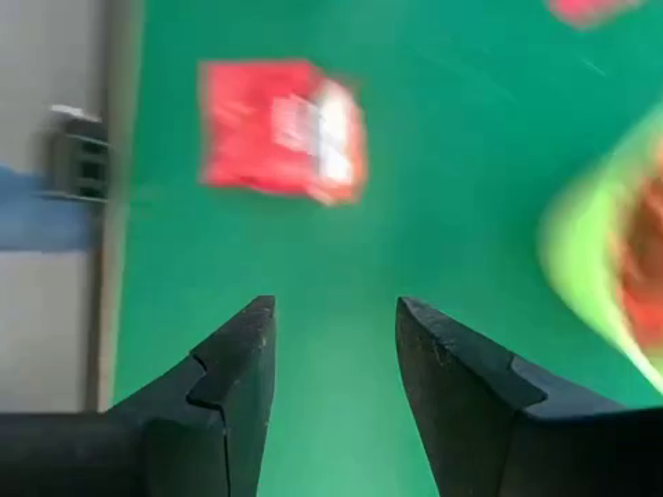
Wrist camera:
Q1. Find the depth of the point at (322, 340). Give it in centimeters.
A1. Around 32.0 centimeters.

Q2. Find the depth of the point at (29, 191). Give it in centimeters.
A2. Around 30.2 centimeters.

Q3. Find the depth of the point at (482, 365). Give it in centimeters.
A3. Around 7.3 centimeters.

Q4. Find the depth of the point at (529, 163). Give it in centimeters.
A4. Around 30.3 centimeters.

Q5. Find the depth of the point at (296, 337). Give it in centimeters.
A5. Around 32.2 centimeters.

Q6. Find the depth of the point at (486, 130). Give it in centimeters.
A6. Around 30.5 centimeters.

